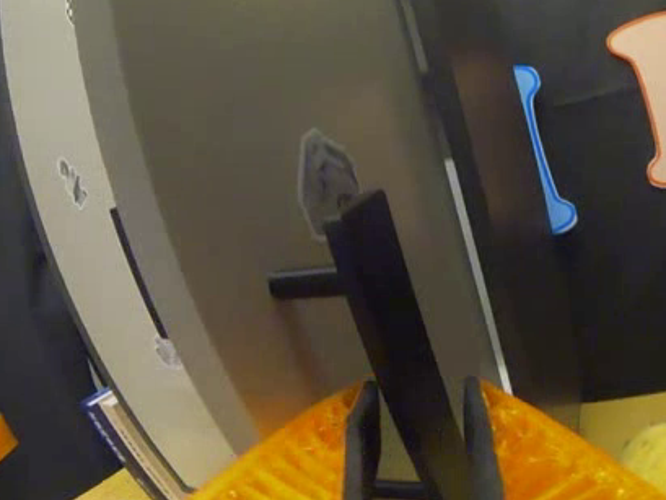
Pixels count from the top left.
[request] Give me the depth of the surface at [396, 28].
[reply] About 28.3 centimeters from the camera.
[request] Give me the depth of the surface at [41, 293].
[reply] I'd say 125.1 centimeters.
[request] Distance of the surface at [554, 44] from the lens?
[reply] Looks like 74.3 centimeters.
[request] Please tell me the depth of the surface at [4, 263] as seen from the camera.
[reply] Maybe 123.8 centimeters.
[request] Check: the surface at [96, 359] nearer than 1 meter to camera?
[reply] yes
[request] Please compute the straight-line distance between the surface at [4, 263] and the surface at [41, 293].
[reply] It comes to 14.8 centimeters.
